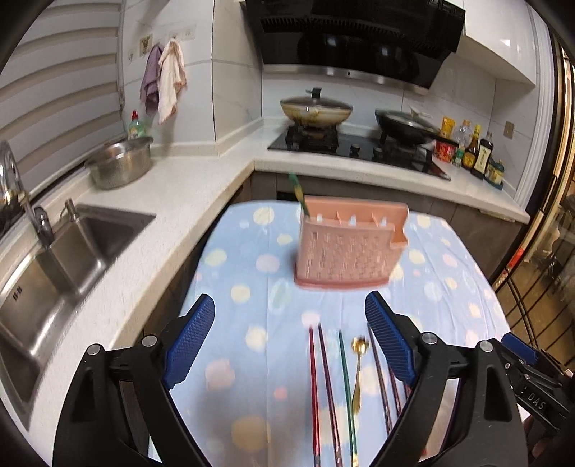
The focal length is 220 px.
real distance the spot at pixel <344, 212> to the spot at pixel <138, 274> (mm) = 359
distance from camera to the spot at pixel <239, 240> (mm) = 470
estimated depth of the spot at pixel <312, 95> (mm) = 793
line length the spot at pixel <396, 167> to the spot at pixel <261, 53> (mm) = 851
